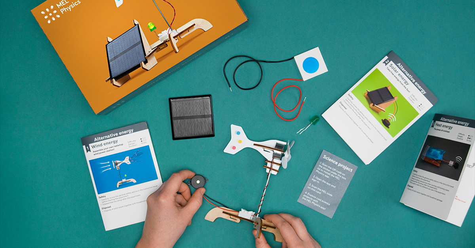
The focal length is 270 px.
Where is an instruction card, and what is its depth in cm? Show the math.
Pixel: (379, 107)
Edges: (343, 139), (415, 75)
Apparent size = sqrt((415 - 343)^2 + (139 - 75)^2) = 96 px
Physical size: about 14.1 cm
Distance from the camera = focal length * physical size / apparent size = 270 * 14.1 / 96 = 39.7 cm
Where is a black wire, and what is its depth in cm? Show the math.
Pixel: (243, 63)
Edges: (224, 76), (293, 57)
Apparent size = sqrt((293 - 224)^2 + (76 - 57)^2) = 72 px
Physical size: about 10.7 cm
Distance from the camera = focal length * physical size / apparent size = 270 * 10.7 / 72 = 40.1 cm
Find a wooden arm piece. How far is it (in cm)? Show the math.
Pixel: (238, 219)
Edges: (209, 211), (282, 235)
Apparent size = sqrt((282 - 209)^2 + (235 - 211)^2) = 77 px
Physical size: about 11.4 cm
Distance from the camera = focal length * physical size / apparent size = 270 * 11.4 / 77 = 40.0 cm
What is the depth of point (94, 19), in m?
0.373
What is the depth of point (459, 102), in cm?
39.4
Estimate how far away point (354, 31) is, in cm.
40.0
